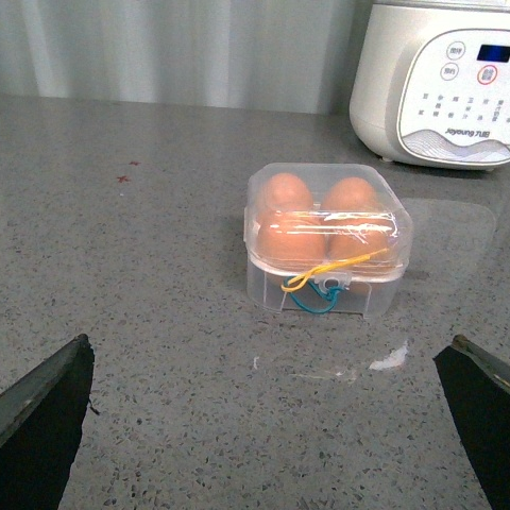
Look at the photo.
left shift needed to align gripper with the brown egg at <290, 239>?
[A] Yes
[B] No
B
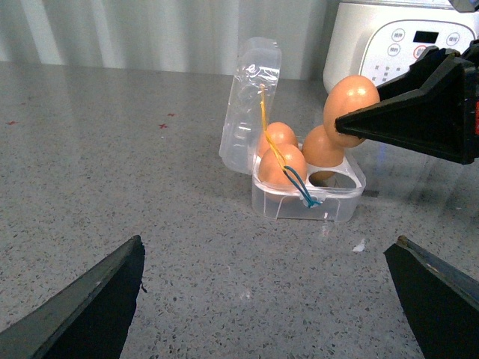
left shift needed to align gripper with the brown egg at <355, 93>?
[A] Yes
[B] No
B
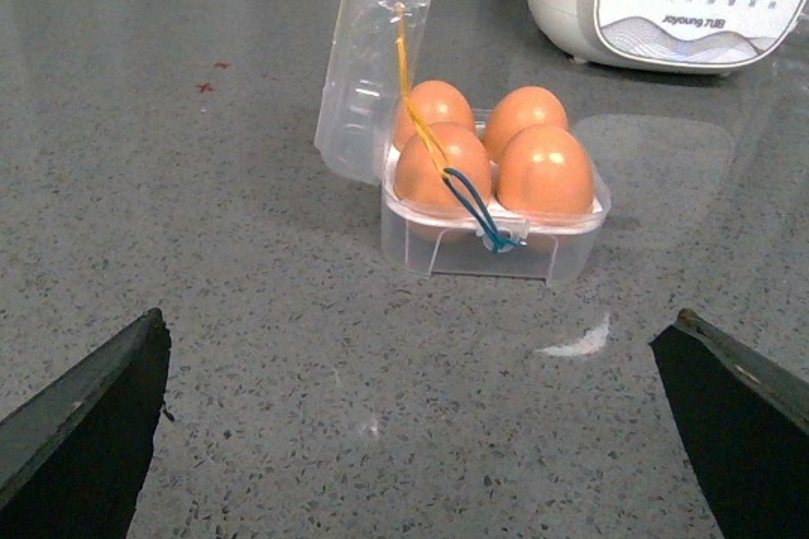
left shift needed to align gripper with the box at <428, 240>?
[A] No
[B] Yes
A
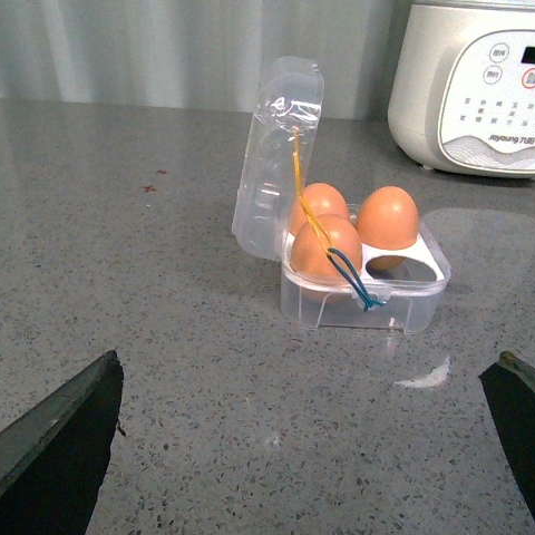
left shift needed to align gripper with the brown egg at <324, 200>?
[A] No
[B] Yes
A
